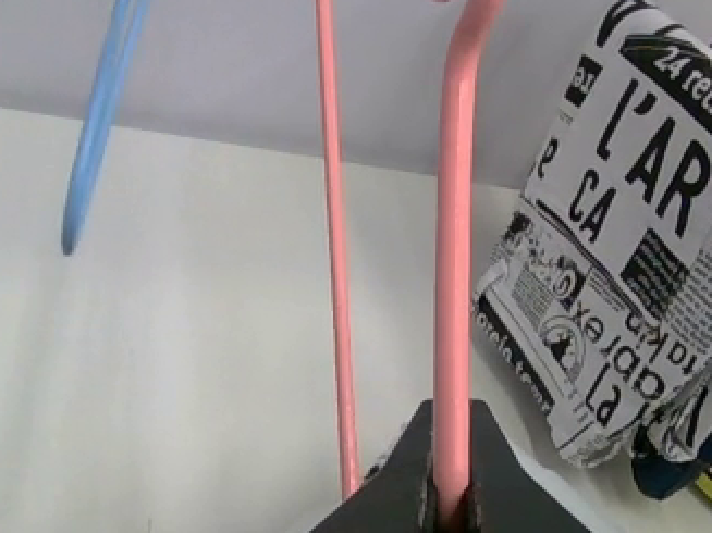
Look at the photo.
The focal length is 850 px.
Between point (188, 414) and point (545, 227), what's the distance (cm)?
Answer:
27.2
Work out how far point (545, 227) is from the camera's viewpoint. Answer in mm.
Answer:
592
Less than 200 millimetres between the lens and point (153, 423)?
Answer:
No
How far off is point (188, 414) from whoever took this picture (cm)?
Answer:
56.1
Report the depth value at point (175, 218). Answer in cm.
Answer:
69.2
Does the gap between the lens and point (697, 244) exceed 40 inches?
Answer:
No
